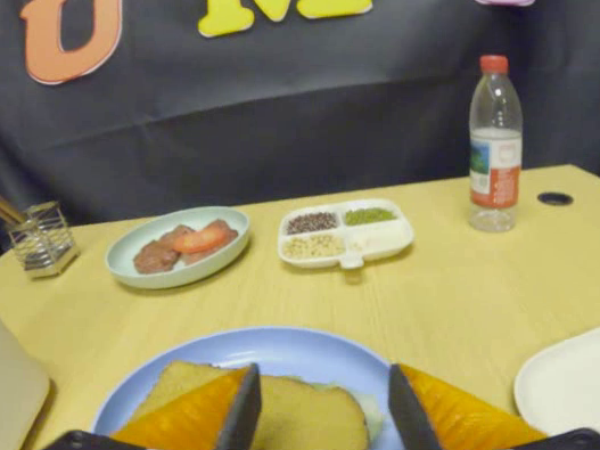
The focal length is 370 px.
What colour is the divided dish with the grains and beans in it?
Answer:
The divided dish is white.
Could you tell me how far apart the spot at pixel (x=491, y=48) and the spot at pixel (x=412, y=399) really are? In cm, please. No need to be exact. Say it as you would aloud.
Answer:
Seventy-nine centimetres
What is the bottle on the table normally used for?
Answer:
Holding a drink
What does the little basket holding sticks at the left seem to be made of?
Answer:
Metal wire
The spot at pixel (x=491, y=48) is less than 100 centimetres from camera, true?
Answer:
Yep
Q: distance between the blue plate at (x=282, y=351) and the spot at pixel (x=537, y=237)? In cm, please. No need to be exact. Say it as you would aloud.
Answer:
Thirty-two centimetres
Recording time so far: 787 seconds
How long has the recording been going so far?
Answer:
787 seconds
